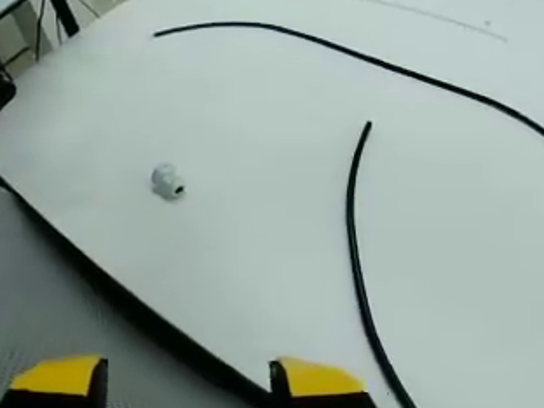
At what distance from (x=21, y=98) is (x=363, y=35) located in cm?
54.2

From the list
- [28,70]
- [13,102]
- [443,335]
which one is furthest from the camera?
[28,70]

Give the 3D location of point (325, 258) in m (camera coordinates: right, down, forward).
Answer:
(0.040, 0.040, 0.270)

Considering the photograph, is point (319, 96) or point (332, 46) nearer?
point (319, 96)

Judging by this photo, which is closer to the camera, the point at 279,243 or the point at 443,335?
the point at 443,335

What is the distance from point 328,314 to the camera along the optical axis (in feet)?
0.801

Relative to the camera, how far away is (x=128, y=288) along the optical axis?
0.873 feet

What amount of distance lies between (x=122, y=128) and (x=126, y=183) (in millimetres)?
91

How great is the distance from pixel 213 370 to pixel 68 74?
510mm

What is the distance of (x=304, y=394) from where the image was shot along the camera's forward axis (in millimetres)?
88

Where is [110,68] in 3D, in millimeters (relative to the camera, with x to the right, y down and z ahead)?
(-235, -206, 486)

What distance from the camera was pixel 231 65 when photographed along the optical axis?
44.4 cm

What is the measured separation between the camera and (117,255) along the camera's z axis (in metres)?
0.286

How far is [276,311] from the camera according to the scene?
0.249m

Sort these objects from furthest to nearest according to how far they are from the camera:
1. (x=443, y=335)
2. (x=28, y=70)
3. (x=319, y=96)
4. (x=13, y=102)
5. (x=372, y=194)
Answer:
1. (x=28, y=70)
2. (x=13, y=102)
3. (x=319, y=96)
4. (x=372, y=194)
5. (x=443, y=335)

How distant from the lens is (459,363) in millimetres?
212

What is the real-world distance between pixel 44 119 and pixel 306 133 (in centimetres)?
35.7

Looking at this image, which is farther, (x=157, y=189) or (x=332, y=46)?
(x=332, y=46)

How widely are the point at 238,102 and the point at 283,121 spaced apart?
63mm

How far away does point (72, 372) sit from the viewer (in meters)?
0.087

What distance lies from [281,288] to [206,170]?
0.138 m

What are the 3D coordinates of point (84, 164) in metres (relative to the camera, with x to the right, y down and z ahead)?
(-0.202, -0.043, 0.360)

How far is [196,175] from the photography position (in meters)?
0.333
